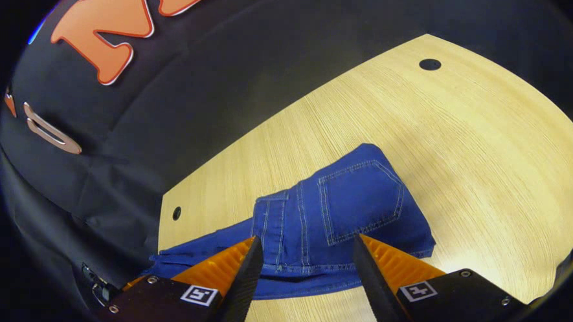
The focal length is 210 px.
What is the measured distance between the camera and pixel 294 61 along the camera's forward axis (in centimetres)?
40.6

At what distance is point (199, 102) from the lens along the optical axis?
42.8 cm

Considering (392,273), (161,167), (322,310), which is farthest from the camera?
(161,167)

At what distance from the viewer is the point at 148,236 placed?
0.78m

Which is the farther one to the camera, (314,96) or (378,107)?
(314,96)

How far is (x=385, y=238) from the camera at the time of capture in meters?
0.20

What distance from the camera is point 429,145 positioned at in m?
0.26

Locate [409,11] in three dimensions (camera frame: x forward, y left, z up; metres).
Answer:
(0.311, -0.298, 0.424)

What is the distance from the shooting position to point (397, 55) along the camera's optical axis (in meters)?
0.39

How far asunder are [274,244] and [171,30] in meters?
0.44

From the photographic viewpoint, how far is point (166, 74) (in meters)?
0.34

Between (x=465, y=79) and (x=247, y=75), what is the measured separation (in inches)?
17.95

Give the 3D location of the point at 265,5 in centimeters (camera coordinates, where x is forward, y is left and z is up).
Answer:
(27.3, 4.6, 31.9)

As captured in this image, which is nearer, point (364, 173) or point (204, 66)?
point (364, 173)

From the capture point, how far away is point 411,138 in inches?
11.32

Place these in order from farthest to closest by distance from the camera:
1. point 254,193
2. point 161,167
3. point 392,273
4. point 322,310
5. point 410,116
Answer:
point 161,167 > point 254,193 > point 410,116 > point 322,310 > point 392,273

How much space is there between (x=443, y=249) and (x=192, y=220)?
1.906 ft

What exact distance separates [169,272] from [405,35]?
86.6 centimetres

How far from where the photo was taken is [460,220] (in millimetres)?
185

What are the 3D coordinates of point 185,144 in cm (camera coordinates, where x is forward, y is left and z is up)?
(52.9, 28.3, 5.0)

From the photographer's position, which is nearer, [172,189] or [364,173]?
[364,173]

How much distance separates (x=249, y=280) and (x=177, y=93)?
17.01 inches

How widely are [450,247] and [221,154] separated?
23.47 inches
